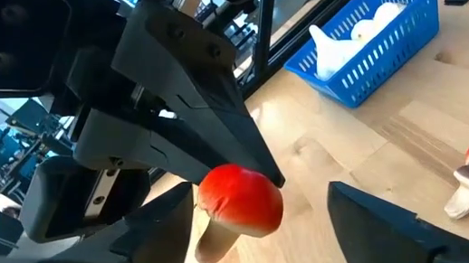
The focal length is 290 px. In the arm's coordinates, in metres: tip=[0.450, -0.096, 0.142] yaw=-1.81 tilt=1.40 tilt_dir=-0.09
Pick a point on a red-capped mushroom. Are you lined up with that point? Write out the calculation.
Red-capped mushroom: pixel (239, 199)
Spot straight below the gripper: (266, 196)
Offset right in the picture ≈ 0.004 m
Offset up in the picture ≈ -0.019 m
Picture right, in the arm's axes = (cos(yaw), sin(yaw)) = (cos(-1.81), sin(-1.81)) = (-0.237, -0.972)
Picture up, in the arm's axes = (-sin(yaw), cos(yaw)) = (0.972, -0.237)
Move = offset right × picture right + offset up × picture up = 0.004 × (-0.237, -0.972) + (-0.019) × (0.972, -0.237) = (-0.019, 0.001) m
New position = tip + move = (0.450, -0.096) + (-0.019, 0.001) = (0.431, -0.095) m
Length of the move = √((-0.019)² + 0.001²) = 0.019 m
Lined up (within 0.02 m)? 0.019 < 0.02, so yes
